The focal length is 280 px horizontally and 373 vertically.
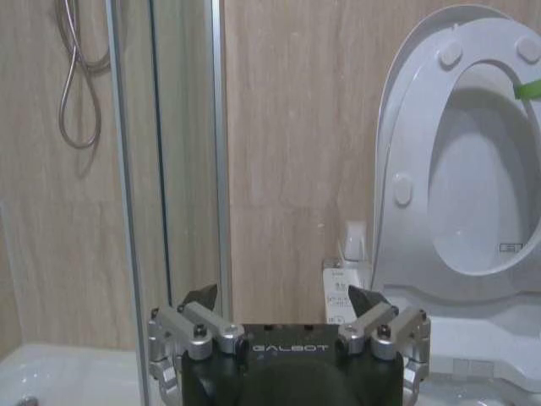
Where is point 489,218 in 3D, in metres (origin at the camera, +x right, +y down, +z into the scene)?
(0.478, 0.021, 0.600)

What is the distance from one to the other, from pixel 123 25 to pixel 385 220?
0.57 m

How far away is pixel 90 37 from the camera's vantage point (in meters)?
0.91

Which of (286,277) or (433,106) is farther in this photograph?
(286,277)

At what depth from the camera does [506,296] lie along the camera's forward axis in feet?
1.76

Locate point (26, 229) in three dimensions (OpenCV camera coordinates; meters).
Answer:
(-0.925, 0.067, 1.024)

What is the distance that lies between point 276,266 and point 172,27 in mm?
631

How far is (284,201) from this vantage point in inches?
37.52

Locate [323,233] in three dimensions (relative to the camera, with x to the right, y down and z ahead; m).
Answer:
(0.175, 0.071, 0.957)

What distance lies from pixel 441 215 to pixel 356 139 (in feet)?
1.20

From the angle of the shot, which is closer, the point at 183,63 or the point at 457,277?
the point at 457,277

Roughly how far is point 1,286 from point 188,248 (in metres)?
0.84

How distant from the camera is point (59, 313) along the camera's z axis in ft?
3.45

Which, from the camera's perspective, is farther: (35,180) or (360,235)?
(35,180)

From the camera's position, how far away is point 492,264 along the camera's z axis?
1.994 feet

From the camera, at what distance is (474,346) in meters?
0.54

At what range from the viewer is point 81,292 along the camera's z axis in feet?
3.38

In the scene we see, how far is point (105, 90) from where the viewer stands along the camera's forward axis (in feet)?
3.05

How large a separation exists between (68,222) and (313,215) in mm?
896

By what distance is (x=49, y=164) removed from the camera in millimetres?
985

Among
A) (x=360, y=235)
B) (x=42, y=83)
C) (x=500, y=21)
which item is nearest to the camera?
(x=500, y=21)

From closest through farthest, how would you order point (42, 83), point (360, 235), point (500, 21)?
point (500, 21) < point (360, 235) < point (42, 83)

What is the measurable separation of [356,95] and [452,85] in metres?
0.39
